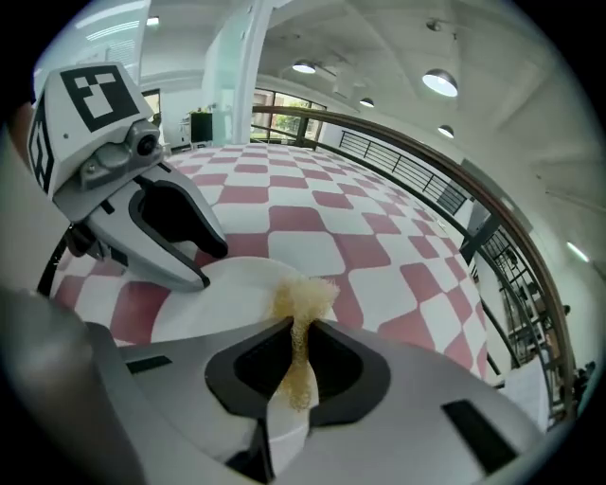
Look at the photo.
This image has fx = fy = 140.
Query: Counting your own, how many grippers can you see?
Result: There are two grippers in view.
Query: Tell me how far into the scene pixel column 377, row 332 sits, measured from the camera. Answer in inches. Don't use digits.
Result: five inches
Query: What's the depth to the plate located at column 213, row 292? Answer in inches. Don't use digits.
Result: four inches
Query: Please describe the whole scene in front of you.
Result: Two grippers are working over a table with a pink and white checkered covering, and the nearer one is pinching a yellowish mesh-like scrubber above a white plate. Behind the table is a bright room with white walls, hanging ceiling lamps, a window and a dark railing along the right side.
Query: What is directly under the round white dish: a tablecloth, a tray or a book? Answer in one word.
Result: Tablecloth
